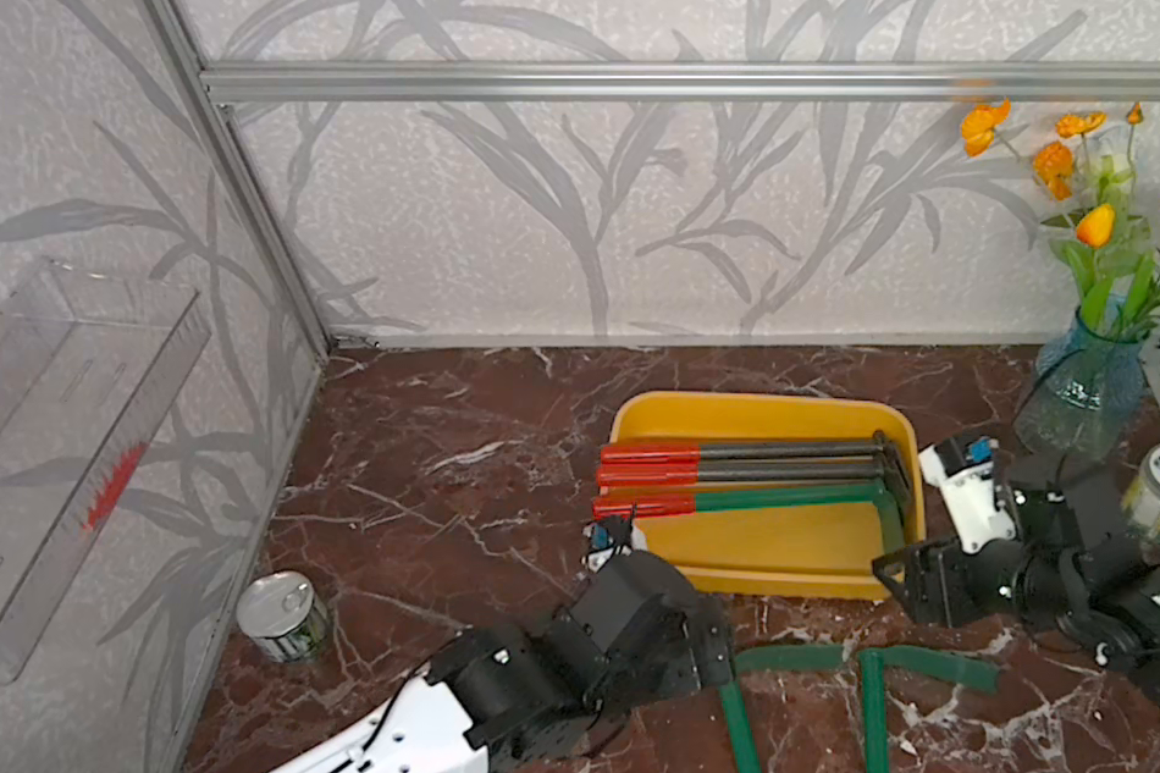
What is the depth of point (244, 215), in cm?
106.7
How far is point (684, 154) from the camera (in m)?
1.057
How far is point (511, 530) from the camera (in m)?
1.050
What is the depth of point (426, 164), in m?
1.067
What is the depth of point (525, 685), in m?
0.530
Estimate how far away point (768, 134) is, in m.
1.044
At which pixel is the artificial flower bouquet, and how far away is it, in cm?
(1123, 274), 96.6 cm
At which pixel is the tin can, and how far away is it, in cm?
(280, 611), 91.9 cm
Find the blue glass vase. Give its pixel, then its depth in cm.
(1083, 393), 101.9 cm
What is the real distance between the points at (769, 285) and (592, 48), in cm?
39.2
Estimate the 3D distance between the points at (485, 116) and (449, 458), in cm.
41.0
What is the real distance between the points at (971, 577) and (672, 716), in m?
0.364
